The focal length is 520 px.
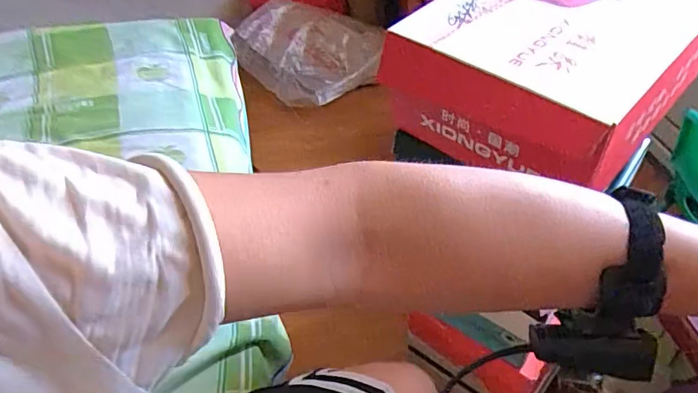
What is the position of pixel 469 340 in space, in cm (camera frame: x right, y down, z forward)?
(18.5, 22.1, 78.4)

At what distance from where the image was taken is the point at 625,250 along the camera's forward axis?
27.0cm

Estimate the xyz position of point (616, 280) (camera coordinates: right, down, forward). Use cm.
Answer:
(14.5, 4.5, 27.1)

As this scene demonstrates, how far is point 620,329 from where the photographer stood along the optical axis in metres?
0.30

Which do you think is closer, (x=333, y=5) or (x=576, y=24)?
(x=576, y=24)

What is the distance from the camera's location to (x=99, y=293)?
211 millimetres

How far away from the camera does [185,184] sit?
234 millimetres

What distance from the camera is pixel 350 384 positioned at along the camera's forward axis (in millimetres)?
509

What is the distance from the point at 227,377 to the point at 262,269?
0.51 m

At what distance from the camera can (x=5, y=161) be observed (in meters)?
0.21

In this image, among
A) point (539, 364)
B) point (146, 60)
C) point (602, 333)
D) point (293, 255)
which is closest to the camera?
point (293, 255)

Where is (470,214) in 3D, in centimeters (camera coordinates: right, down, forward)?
(6.3, 1.0, 26.6)

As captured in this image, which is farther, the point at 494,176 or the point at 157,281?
the point at 494,176

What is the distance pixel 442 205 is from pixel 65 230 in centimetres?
16.8

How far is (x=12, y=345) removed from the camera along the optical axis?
212mm

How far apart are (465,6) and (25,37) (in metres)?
1.01

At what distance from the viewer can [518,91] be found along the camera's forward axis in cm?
42.6

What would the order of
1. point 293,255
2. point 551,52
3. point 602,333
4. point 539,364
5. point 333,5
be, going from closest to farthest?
point 293,255 → point 602,333 → point 551,52 → point 539,364 → point 333,5

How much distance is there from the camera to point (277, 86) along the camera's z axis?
68.70 inches

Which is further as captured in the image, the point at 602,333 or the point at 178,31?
the point at 178,31

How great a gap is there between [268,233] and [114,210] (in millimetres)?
69

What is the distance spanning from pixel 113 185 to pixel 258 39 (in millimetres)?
1572

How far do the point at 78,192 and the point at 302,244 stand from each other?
9.9cm
